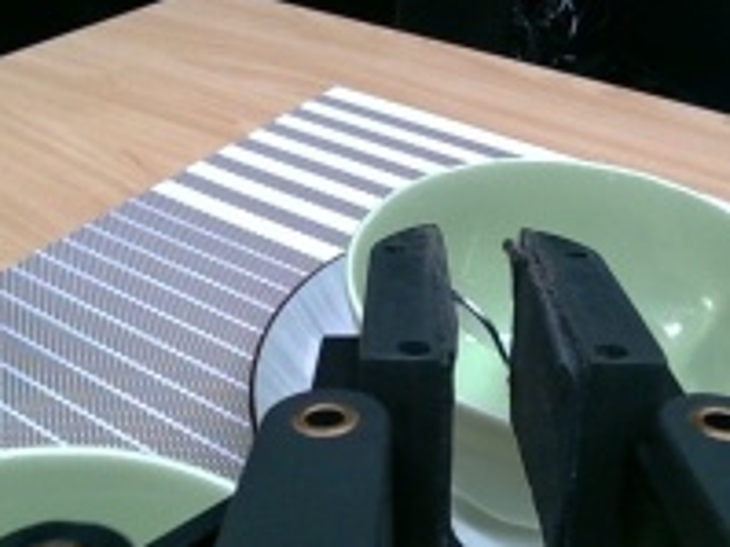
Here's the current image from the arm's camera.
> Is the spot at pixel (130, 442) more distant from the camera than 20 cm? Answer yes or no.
yes
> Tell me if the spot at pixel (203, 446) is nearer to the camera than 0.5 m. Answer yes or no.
yes
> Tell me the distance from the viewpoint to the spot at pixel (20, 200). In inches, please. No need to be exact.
15 in
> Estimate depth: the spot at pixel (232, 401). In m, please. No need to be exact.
0.27 m
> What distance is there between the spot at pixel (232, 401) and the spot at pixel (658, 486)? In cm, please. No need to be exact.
21 cm
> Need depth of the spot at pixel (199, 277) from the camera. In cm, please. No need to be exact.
33 cm
